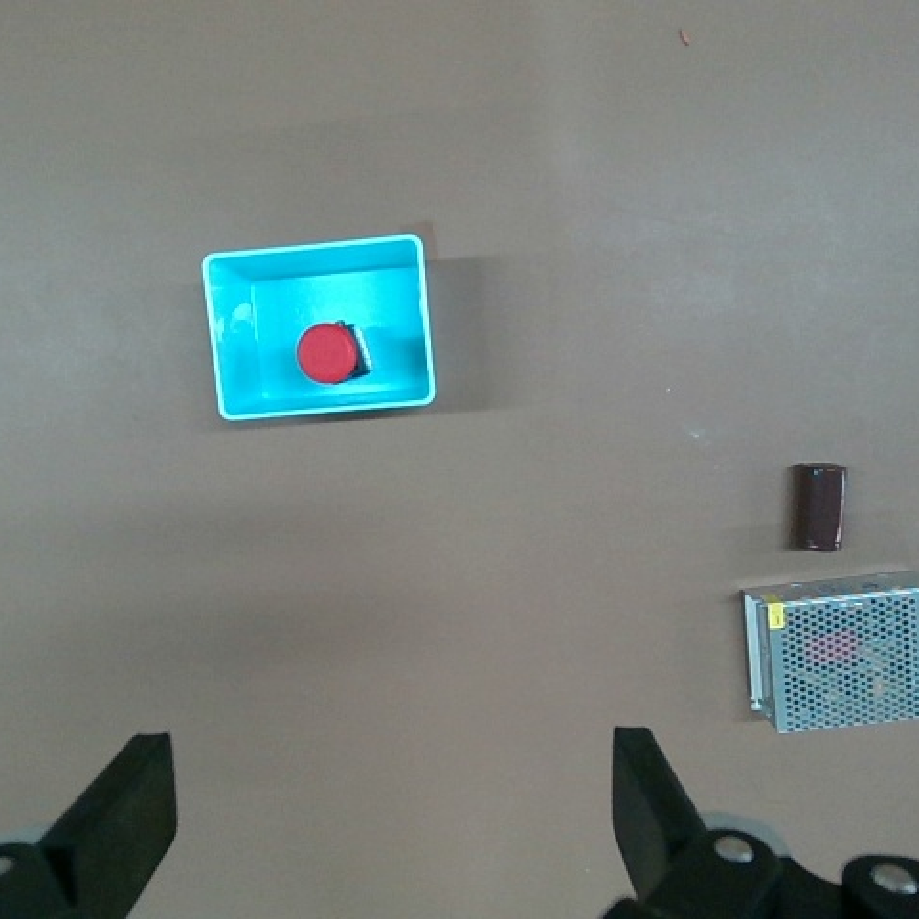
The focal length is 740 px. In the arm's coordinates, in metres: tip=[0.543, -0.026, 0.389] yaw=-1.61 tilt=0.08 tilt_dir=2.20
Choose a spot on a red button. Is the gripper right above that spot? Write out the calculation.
Red button: pixel (326, 345)
Going straight down, the gripper lands at: (465, 476)
Gap right in the image ≈ -0.085 m
Gap up in the image ≈ 0.098 m
Image right, in the arm's axes = (cos(yaw), sin(yaw)) = (cos(-1.61), sin(-1.61)) = (-0.039, -0.999)
Image up, in the arm's axes = (-sin(yaw), cos(yaw)) = (0.999, -0.039)
Move = gap right × image right + gap up × image up = -0.085 × (-0.039, -0.999) + 0.098 × (0.999, -0.039) = (0.101, 0.081) m
New position = tip + move = (0.543, -0.026) + (0.101, 0.081) = (0.644, 0.055) m
Length of the move = √(0.101² + 0.081²) = 0.129 m
Lined up (within 0.02 m)? 0.129 ≥ 0.02, so no
